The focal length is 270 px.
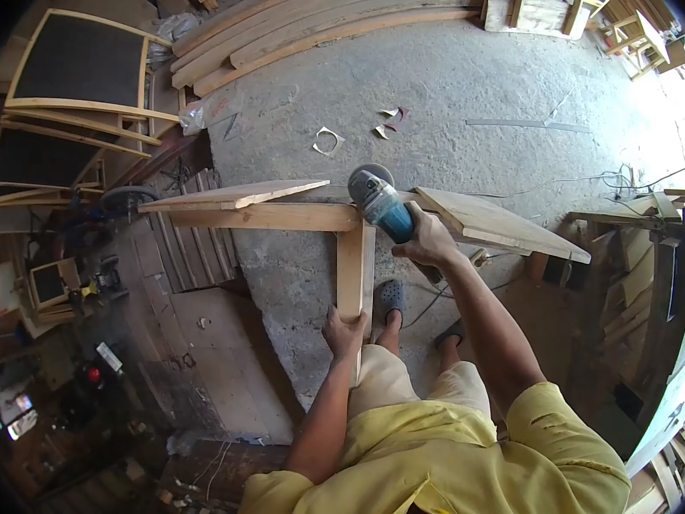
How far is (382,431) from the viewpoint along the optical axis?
447 millimetres

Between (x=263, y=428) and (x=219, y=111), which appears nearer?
(x=219, y=111)

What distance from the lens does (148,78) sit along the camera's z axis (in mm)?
1160

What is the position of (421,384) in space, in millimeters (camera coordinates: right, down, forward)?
(418, 676, 1258)

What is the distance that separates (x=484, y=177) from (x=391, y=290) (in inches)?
26.17

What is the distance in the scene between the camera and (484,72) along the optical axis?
946 millimetres

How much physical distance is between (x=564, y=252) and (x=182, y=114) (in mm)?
1680

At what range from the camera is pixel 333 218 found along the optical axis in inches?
18.61

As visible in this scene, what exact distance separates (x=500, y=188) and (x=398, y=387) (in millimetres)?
955

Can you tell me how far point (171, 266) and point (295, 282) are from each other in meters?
1.063

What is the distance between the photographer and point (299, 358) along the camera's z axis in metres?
1.340

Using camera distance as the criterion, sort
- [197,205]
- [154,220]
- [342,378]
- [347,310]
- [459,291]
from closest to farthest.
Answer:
[459,291]
[197,205]
[342,378]
[347,310]
[154,220]

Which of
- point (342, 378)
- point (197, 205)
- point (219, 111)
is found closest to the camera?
point (197, 205)

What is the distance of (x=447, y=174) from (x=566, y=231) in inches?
28.70

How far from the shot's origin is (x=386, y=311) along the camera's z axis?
3.813 feet

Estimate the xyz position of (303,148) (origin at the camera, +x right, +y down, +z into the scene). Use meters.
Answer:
(-0.180, -0.495, 1.140)

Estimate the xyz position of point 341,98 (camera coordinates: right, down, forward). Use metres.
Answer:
(-0.010, -0.741, 1.091)

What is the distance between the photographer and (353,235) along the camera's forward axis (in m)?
0.497

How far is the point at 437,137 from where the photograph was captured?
1.053 m

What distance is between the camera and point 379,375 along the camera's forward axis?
637 mm

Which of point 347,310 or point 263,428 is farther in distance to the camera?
point 263,428

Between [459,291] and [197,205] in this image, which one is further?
[197,205]

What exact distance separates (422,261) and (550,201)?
42.30 inches
